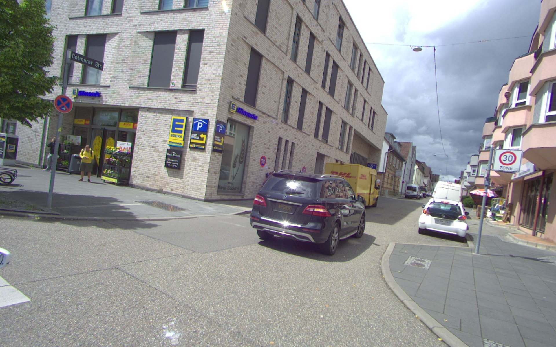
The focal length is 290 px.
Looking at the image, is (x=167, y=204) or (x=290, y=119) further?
(x=290, y=119)

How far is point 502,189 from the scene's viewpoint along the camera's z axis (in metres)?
23.5

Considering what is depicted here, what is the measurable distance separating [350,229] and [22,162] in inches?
738

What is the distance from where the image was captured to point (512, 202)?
1951 cm

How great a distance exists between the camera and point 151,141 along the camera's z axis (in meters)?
12.9

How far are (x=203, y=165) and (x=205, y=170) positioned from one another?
207 mm

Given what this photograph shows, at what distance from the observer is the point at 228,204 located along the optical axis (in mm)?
11920

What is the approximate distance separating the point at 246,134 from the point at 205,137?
102 inches

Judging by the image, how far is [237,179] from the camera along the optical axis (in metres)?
13.8

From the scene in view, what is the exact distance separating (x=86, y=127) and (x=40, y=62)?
1007 centimetres

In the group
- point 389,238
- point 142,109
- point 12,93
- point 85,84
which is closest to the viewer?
point 12,93

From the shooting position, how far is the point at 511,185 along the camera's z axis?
2035 centimetres

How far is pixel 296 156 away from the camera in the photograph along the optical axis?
18.0 meters

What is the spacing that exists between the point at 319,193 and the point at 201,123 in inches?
302

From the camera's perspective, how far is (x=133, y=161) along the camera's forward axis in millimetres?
13214

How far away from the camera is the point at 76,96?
1454 cm

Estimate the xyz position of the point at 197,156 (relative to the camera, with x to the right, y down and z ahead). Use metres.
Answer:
(-3.42, -1.00, 11.93)

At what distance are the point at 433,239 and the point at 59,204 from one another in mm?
11704

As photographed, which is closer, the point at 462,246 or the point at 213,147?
the point at 462,246

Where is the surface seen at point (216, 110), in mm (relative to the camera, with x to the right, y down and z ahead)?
(-2576, -2766, 11660)

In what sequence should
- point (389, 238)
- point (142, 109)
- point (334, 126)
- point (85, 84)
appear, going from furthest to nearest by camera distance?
point (334, 126), point (85, 84), point (142, 109), point (389, 238)

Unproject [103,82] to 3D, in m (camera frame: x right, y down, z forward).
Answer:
(-8.68, -4.69, 14.13)
